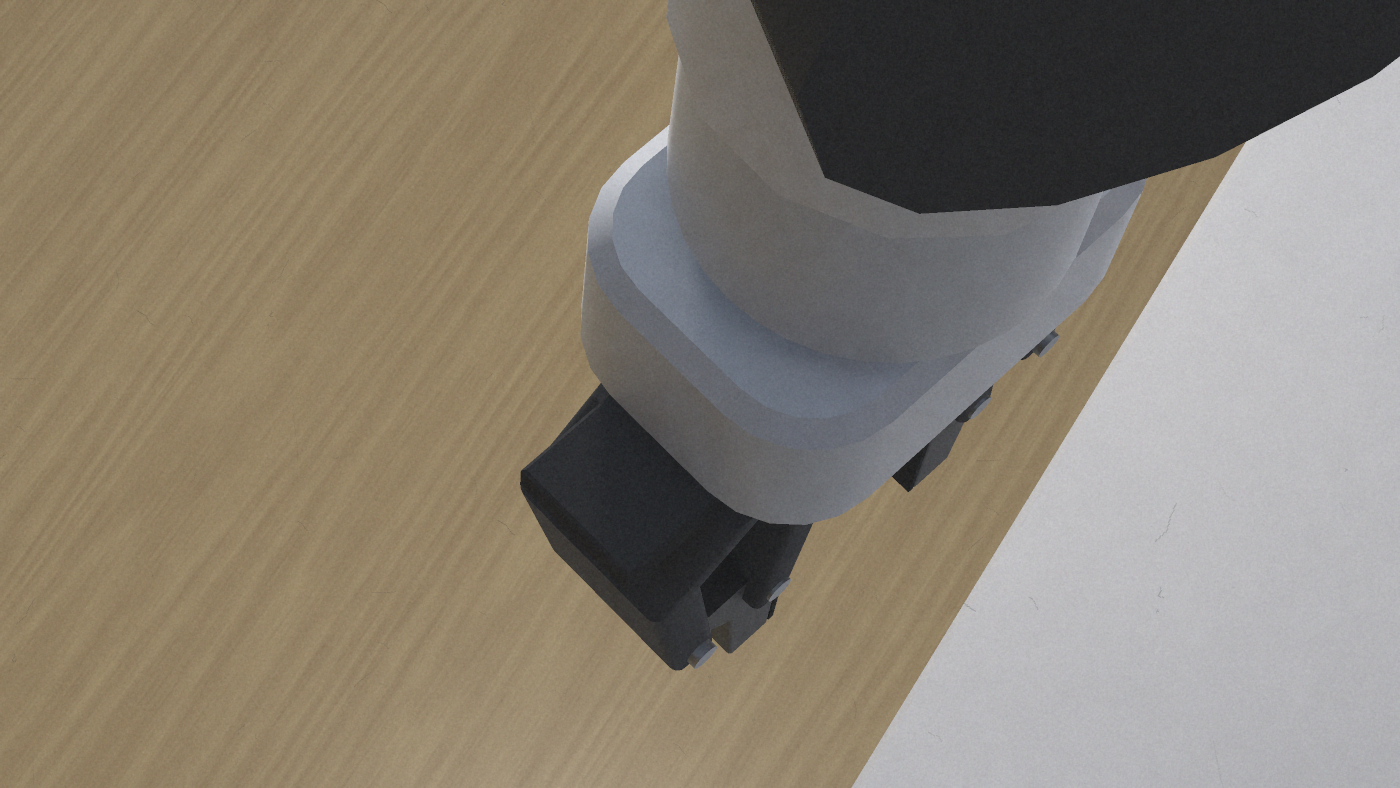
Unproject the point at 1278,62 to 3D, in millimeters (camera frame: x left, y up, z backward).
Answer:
(-53, 31, -280)

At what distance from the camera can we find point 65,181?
151.4cm

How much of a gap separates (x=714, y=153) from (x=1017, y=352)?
69 millimetres

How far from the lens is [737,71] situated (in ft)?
1.039

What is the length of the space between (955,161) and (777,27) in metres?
0.028

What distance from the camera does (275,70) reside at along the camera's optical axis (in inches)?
60.76

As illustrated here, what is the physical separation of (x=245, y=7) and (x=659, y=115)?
22.1 cm

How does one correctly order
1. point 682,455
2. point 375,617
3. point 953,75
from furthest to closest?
point 375,617 → point 682,455 → point 953,75

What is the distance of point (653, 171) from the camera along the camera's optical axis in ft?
1.230

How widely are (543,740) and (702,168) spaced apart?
1.070 metres

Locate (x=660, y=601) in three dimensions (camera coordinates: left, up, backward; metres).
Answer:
(0.005, -0.027, -0.402)

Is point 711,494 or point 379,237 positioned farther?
point 379,237

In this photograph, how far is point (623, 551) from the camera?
38.8 centimetres

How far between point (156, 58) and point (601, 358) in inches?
47.17

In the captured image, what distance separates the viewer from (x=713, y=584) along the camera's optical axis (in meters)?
0.436

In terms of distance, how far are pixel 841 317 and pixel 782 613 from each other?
3.546 ft

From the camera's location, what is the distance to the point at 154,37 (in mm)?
1550

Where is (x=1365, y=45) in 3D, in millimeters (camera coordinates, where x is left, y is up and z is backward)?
(-62, 32, -283)

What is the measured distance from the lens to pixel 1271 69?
281 mm

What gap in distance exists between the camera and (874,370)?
36.6cm

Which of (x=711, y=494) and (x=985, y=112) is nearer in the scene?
(x=985, y=112)

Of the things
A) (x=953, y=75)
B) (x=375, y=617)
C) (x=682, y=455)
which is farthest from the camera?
(x=375, y=617)
